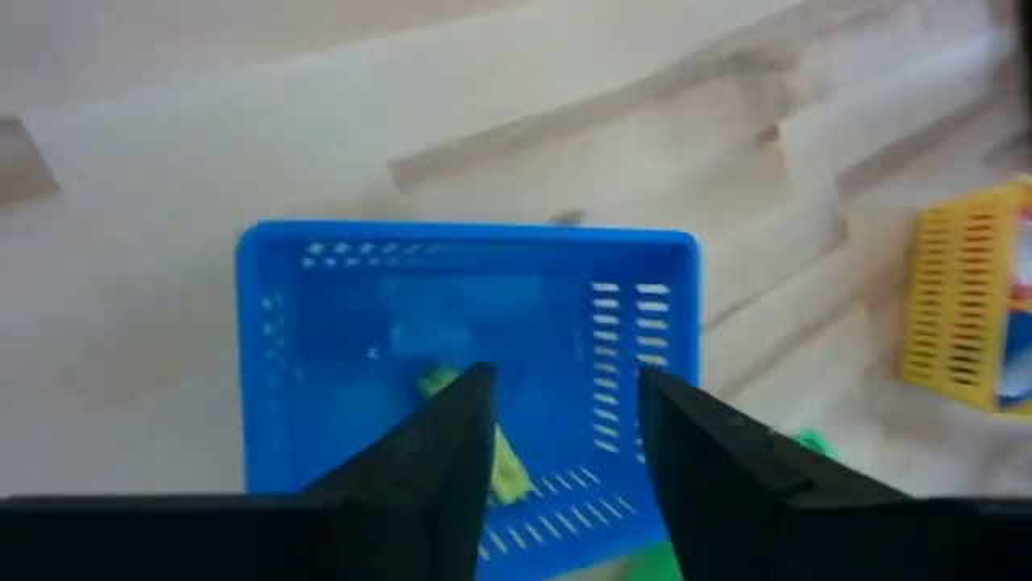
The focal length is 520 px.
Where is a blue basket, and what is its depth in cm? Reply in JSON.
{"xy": [378, 299], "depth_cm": 20.1}
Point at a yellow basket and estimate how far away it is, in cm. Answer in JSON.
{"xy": [961, 305], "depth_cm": 35.0}
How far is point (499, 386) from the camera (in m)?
0.228
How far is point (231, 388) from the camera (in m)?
0.181
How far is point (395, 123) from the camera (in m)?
0.205
